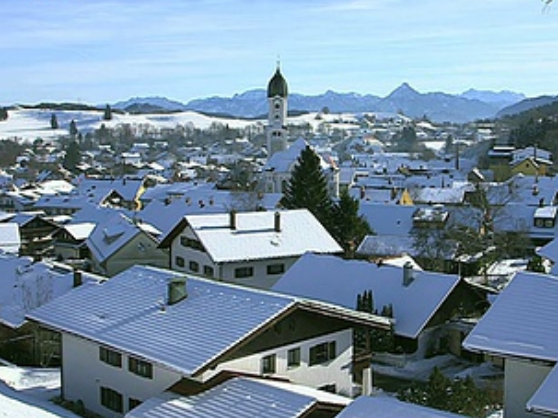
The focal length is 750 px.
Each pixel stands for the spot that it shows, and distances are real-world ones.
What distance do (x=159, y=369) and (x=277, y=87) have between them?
2372 inches

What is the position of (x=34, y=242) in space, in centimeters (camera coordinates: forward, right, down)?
(5467, -1705, 224)

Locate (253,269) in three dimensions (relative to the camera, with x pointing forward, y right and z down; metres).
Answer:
(33.18, -1.07, 2.63)

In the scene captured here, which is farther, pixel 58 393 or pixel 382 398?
pixel 58 393

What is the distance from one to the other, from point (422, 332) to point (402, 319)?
2.60 ft

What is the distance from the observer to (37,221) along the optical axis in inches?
2221

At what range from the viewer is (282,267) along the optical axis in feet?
111

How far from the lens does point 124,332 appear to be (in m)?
18.4

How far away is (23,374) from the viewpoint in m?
23.4

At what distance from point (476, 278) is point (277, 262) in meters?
9.88

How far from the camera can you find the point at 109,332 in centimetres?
1862

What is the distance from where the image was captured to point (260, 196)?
6034 cm

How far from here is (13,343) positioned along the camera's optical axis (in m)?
27.8

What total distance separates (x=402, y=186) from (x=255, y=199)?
23948mm

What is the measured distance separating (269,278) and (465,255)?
10.7 metres

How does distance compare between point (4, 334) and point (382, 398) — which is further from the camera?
point (4, 334)

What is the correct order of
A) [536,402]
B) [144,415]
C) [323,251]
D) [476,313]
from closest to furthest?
[536,402] < [144,415] < [476,313] < [323,251]

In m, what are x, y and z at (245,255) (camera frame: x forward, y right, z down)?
(32.63, -1.37, 1.96)

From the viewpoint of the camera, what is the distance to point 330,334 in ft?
61.9

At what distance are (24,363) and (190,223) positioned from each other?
961 cm

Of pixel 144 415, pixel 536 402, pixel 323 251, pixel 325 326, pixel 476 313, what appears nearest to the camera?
pixel 536 402

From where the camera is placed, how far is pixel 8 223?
53819 mm

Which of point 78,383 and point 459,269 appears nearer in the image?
point 78,383
